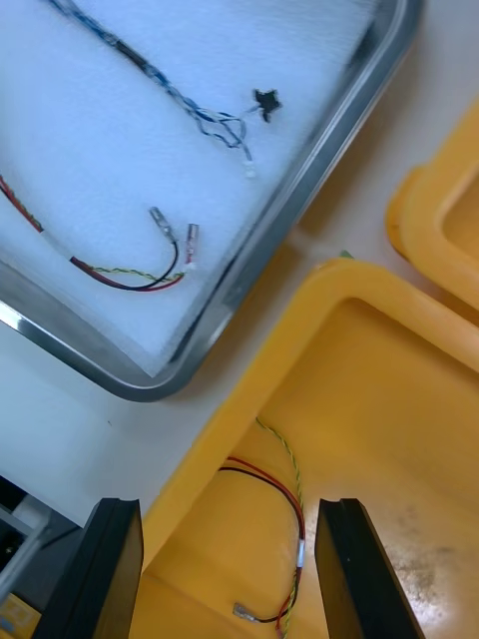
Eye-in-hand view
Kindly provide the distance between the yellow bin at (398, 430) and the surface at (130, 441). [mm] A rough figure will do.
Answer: Approximately 179 mm.
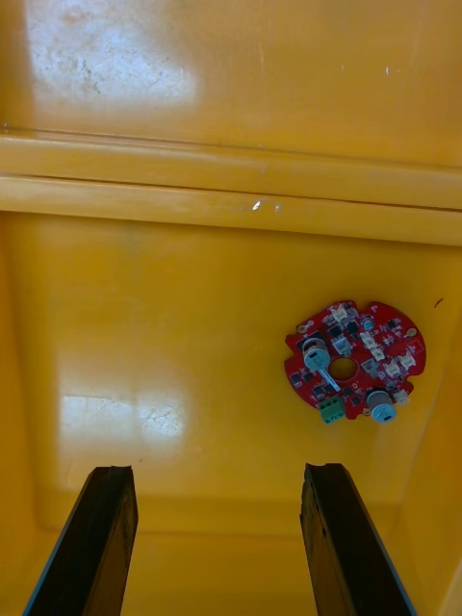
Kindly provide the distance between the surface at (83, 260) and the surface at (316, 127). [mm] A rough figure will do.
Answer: Approximately 160 mm.
